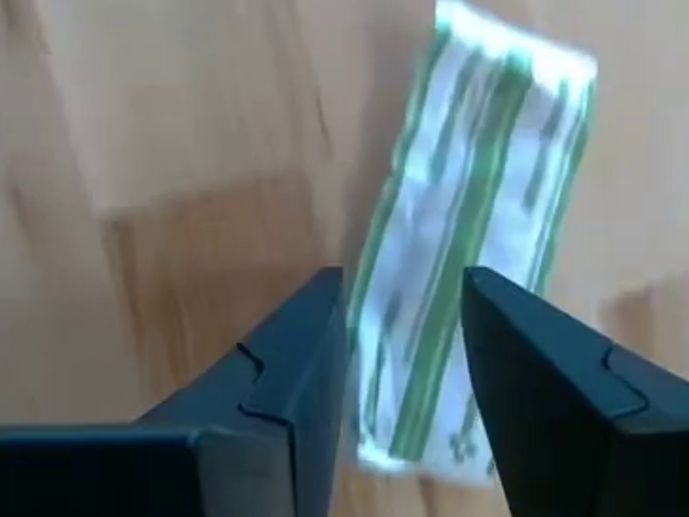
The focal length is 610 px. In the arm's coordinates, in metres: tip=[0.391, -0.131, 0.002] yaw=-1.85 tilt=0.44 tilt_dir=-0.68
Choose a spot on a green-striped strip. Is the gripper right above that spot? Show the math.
Green-striped strip: at (474, 230)
Spot straight below the gripper: (404, 281)
Offset right in the picture ~ 0.014 m
Offset up in the picture ~ 0.010 m
Picture right, in the arm's axes = (cos(yaw), sin(yaw)) = (cos(-1.85), sin(-1.85)) = (-0.276, -0.961)
Picture up, in the arm's axes = (-sin(yaw), cos(yaw)) = (0.961, -0.276)
Move = offset right * picture right + offset up * picture up = 0.014 * (-0.276, -0.961) + 0.010 * (0.961, -0.276) = (0.006, -0.016) m
Target = tip + move = (0.391, -0.131) + (0.006, -0.016) = (0.397, -0.147) m
Length of the move = sqrt(0.006**2 + (-0.016)**2) = 0.017 m
Lined up (within 0.02 m)? 0.017 < 0.02, so yes
